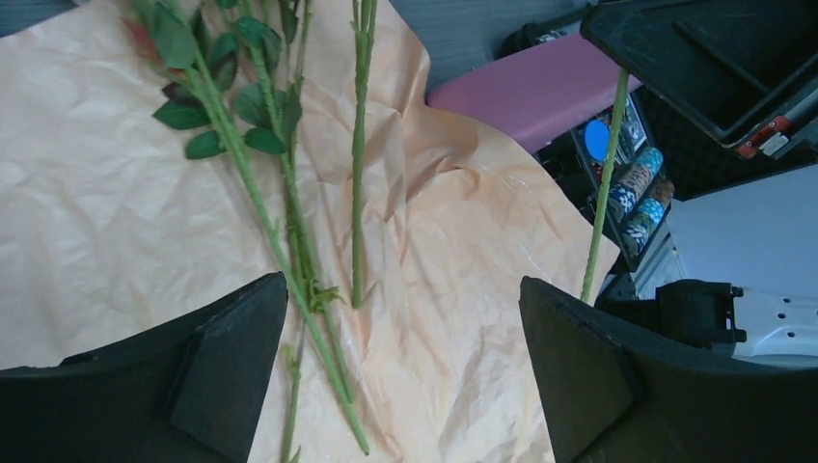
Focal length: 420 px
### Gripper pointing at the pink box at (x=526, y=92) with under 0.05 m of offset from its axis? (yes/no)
no

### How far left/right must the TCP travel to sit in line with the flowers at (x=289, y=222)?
8.0 cm left, approximately.

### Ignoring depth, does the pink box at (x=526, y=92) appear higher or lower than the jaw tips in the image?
In the image, the pink box at (x=526, y=92) appears higher than the jaw tips.

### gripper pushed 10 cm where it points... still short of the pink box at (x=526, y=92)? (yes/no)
yes

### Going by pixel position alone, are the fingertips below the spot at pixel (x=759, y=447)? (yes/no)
No.

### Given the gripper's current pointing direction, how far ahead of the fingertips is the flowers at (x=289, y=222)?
Roughly 11.3 cm.

